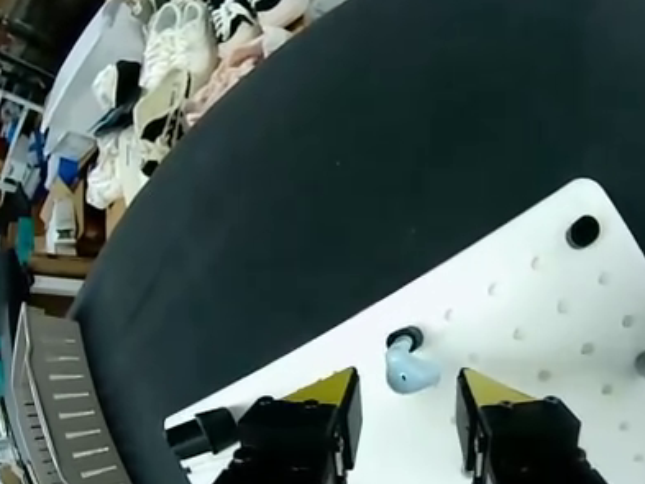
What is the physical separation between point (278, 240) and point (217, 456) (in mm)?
143

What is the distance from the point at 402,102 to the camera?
0.518ft

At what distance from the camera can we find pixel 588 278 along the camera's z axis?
101mm

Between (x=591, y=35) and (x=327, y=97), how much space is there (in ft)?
0.49

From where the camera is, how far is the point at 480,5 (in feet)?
0.47

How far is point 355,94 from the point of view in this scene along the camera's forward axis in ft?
0.57

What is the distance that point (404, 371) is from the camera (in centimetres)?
10.3

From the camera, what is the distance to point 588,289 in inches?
3.94

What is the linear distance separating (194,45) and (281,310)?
0.69 metres

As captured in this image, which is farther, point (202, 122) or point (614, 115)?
point (202, 122)

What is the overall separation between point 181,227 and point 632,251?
0.26m

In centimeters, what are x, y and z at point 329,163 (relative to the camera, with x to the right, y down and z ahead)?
(0.3, -4.0, 17.4)

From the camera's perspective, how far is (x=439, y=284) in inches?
5.14

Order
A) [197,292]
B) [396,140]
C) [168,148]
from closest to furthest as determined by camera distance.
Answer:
[396,140]
[197,292]
[168,148]

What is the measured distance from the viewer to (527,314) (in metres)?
0.11

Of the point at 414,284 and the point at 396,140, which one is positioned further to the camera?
the point at 396,140

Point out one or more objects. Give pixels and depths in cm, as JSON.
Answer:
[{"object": "light blue earbud", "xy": [406, 365], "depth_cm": 10.4}, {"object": "board", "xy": [550, 324], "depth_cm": 10.6}]

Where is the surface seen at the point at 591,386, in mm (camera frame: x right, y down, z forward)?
(98, 57, 94)
